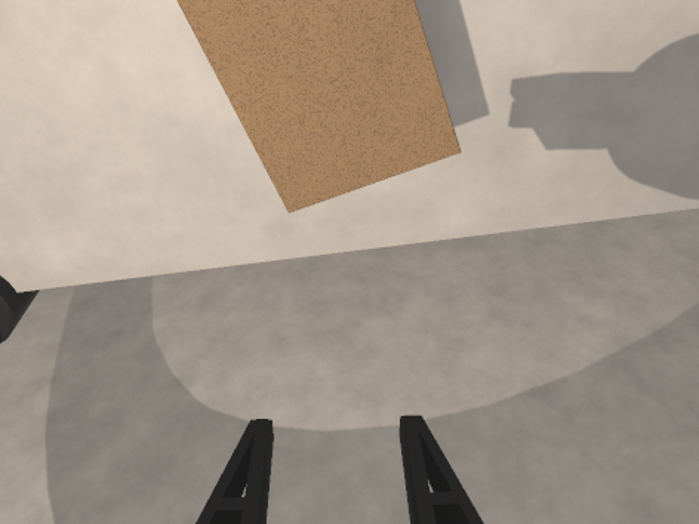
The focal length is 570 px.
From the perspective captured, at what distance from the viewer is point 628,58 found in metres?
0.408

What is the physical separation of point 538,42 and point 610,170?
0.131 m

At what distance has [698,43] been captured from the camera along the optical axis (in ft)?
1.322

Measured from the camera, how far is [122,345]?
928mm

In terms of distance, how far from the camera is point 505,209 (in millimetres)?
482

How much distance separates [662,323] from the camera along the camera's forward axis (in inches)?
32.31

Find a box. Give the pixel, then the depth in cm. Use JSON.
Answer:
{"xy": [322, 49], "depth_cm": 30.6}

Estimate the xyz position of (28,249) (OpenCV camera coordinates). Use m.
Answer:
(-0.276, -0.011, 0.489)

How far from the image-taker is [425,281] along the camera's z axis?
3.147 ft

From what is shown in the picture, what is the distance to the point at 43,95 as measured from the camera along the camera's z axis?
16.08 inches

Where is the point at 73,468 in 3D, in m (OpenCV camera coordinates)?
(-0.357, 0.265, 0.751)

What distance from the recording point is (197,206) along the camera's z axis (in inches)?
18.48

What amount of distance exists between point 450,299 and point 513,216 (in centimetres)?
44.2

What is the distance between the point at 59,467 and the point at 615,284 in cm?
83.5

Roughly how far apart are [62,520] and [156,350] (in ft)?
0.901
